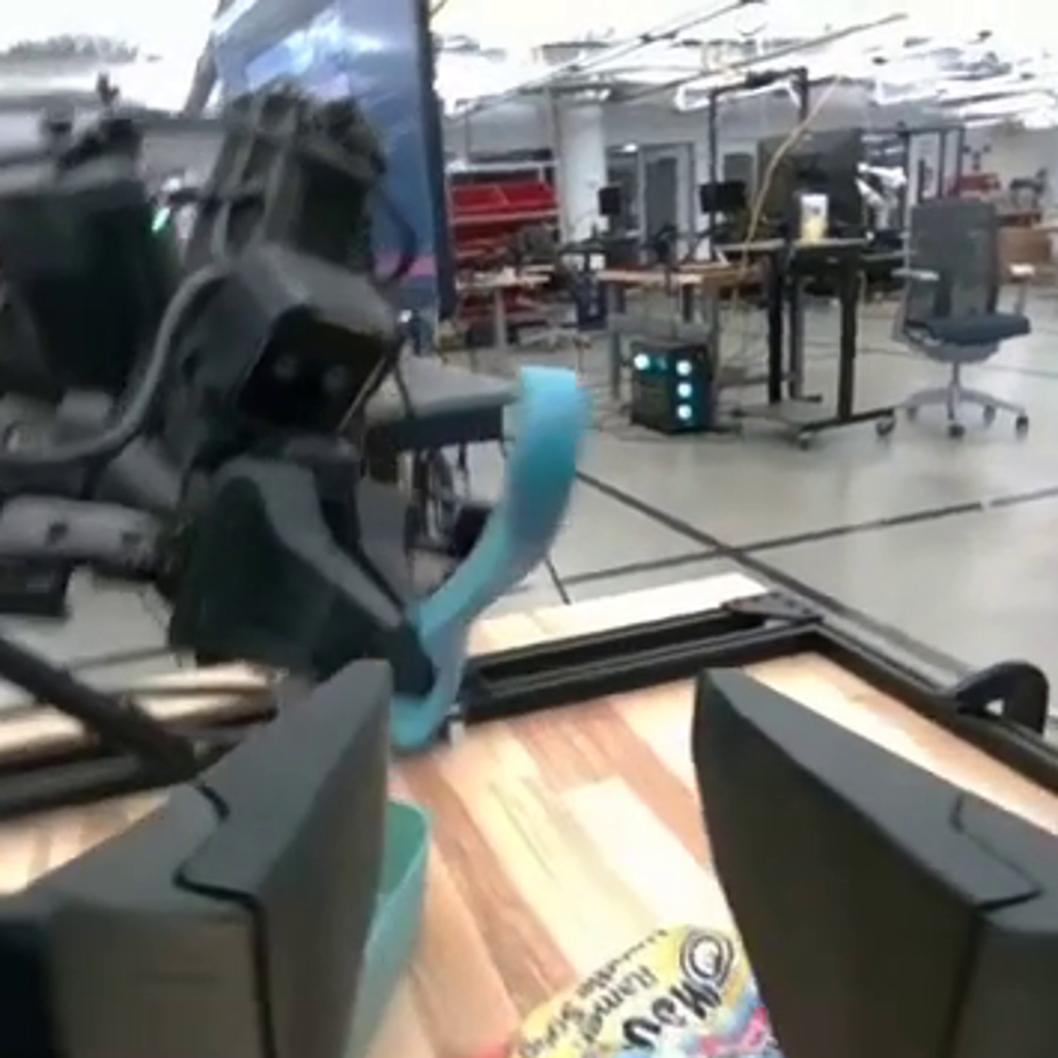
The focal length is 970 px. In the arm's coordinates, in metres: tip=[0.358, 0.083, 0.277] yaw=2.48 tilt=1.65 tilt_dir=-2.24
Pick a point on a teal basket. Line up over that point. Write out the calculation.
Teal basket: pixel (400, 922)
Where the gripper would land: below the picture
Gap right in the picture ≈ -0.062 m
Gap up in the picture ≈ 0.281 m
Picture right, in the arm's axes = (cos(yaw), sin(yaw)) = (cos(2.48), sin(2.48)) = (-0.789, 0.614)
Picture up, in the arm's axes = (-sin(yaw), cos(yaw)) = (-0.614, -0.789)
Move = gap right * picture right + gap up * picture up = -0.062 * (-0.789, 0.614) + 0.281 * (-0.614, -0.789) = (-0.124, -0.260) m
New position = tip + move = (0.358, 0.083) + (-0.124, -0.260) = (0.234, -0.177) m
Distance to move = sqrt((-0.124)^2 + (-0.260)^2) = 0.288 m
Lined up already (within 0.02 m)? 0.288 >= 0.02, so no
